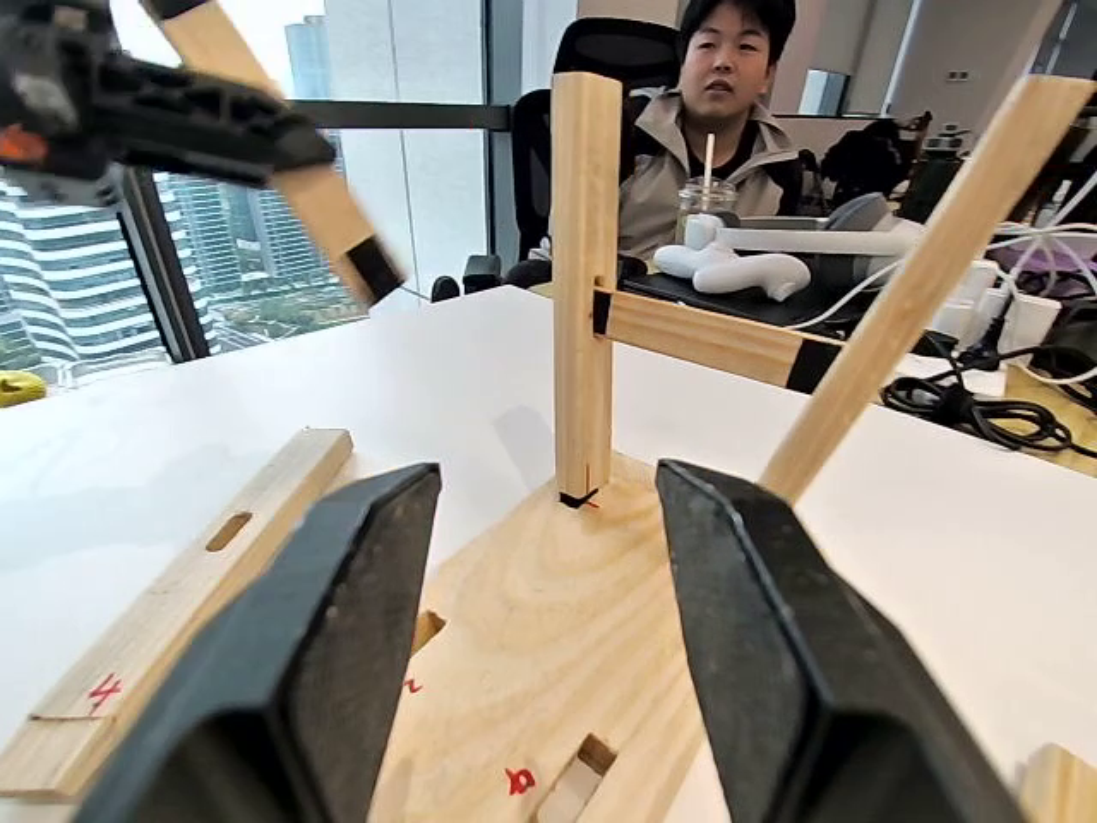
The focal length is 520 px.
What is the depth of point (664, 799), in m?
0.175
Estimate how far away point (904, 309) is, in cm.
18.4
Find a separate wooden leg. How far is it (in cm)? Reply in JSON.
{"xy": [585, 98], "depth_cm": 24.1}
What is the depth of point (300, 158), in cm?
19.7
